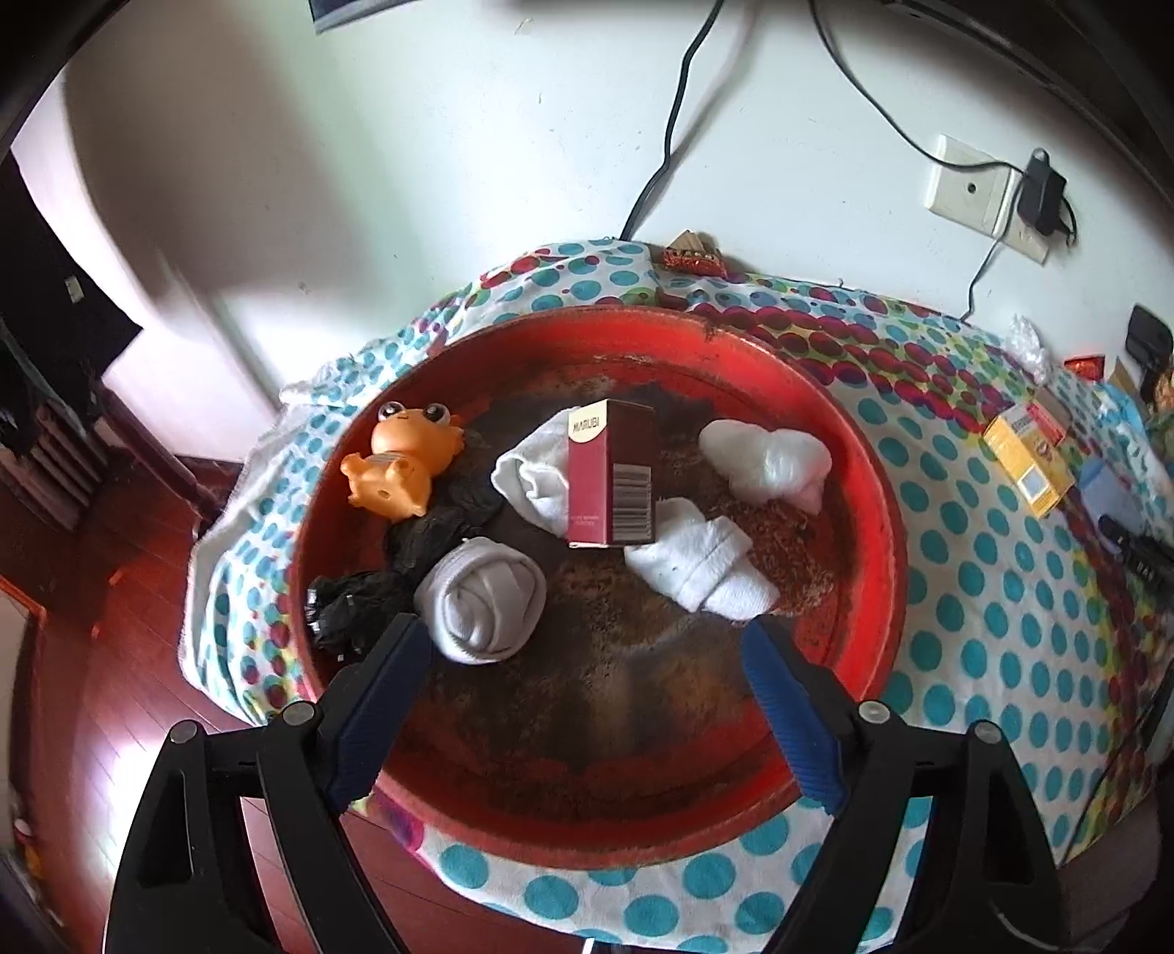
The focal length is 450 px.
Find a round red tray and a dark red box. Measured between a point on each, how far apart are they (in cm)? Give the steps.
Round red tray: at (621, 740), depth ≈ 18.4 cm
Dark red box: at (613, 445), depth ≈ 18.6 cm
Difference across the image ≈ 13.1 cm
Depth difference = 18.6 − 18.4 = 0.2 cm
Straight-line distance = √(difference across the image² + depth difference²) = √(13.1² + 0.2²) = 13.1 cm
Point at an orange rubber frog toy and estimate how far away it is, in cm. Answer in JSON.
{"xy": [413, 445], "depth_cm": 23.9}
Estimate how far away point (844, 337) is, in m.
0.326
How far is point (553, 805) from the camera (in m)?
0.168
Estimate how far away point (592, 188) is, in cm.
35.0
